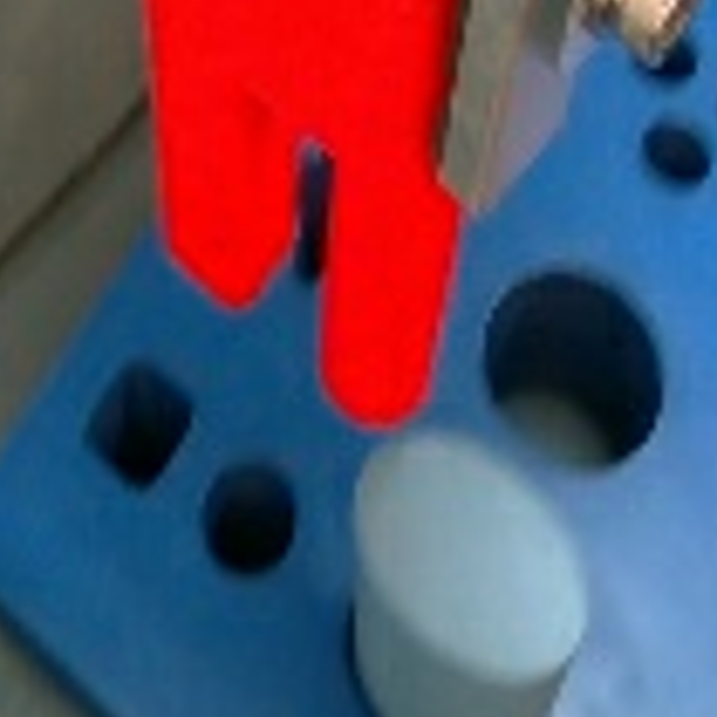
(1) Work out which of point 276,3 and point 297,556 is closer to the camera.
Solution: point 276,3
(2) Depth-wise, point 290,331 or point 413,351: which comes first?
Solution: point 413,351
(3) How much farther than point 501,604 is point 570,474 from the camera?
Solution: ~0.064 meters
